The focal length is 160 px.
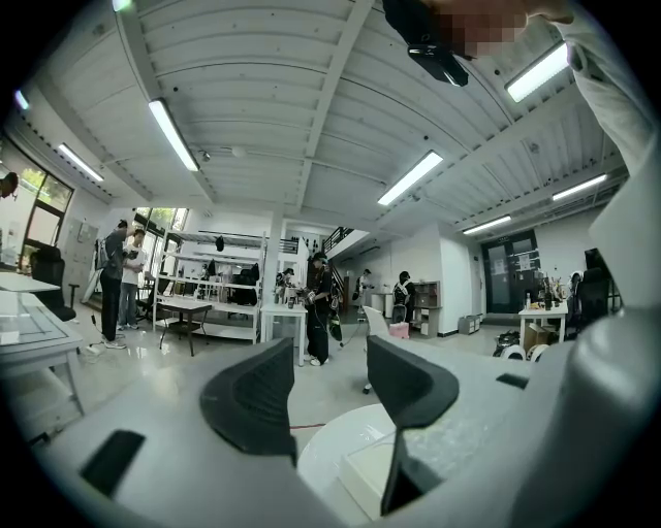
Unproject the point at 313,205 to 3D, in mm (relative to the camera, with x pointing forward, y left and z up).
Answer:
(3473, 433, 1335)

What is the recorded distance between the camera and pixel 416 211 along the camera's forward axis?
338.3 centimetres

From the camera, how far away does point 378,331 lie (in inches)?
56.19

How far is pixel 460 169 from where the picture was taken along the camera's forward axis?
70.40 inches

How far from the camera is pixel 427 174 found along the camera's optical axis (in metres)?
2.193

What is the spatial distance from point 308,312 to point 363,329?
6.603 ft

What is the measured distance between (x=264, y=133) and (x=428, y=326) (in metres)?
4.660

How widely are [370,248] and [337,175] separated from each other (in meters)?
3.342

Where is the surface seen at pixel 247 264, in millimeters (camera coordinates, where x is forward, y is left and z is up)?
(2781, 1629, -27)

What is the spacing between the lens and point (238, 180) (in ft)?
8.231

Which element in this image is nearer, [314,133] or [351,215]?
[314,133]

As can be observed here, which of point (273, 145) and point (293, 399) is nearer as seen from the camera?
point (293, 399)

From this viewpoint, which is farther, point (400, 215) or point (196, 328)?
point (400, 215)

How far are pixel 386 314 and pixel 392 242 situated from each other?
2322mm

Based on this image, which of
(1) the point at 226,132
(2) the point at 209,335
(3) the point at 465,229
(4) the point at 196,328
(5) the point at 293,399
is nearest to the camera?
(5) the point at 293,399

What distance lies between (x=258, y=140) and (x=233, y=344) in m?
3.219

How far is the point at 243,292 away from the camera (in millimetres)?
3118

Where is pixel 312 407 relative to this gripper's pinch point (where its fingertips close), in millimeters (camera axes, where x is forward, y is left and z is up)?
(988, 186, -1254)

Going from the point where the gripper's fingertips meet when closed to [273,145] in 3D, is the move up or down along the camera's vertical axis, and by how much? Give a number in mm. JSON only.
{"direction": "up", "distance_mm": 1716}

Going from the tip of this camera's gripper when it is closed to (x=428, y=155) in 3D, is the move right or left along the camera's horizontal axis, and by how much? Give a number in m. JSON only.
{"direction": "right", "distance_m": 1.079}

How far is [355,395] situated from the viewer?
1.282 metres

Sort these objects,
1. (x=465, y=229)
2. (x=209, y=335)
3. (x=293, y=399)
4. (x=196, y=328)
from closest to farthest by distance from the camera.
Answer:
(x=293, y=399)
(x=196, y=328)
(x=209, y=335)
(x=465, y=229)

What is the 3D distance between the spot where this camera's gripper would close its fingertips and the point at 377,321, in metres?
1.404

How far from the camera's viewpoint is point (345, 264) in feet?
19.278

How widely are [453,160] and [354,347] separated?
3.540 metres

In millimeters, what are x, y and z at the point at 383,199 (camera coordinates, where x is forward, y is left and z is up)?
(2364, -837, 1038)

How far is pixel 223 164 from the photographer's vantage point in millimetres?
2048
